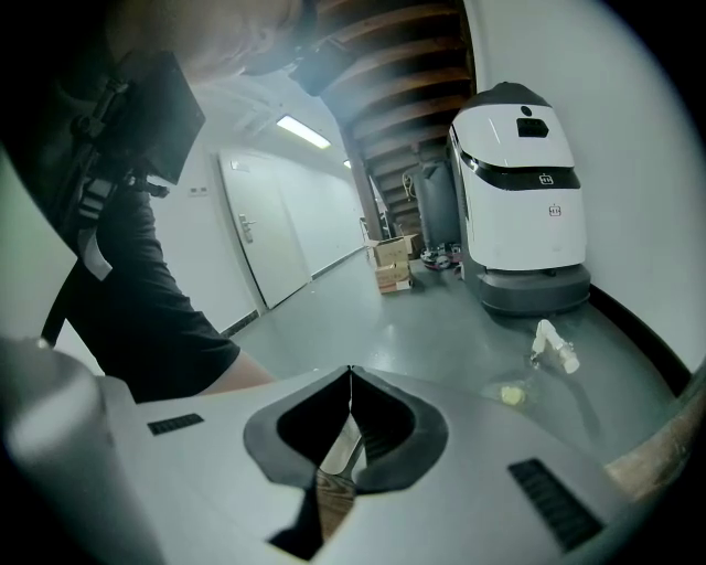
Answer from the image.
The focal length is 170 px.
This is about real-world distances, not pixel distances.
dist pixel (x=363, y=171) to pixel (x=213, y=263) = 5.9 ft
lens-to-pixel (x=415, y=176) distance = 4.5 ft
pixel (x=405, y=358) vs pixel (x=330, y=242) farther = Pixel (x=330, y=242)
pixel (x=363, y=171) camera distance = 5.3 ft
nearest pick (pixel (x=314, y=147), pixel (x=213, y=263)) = Pixel (x=213, y=263)
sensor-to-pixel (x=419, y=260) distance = 6.6 ft
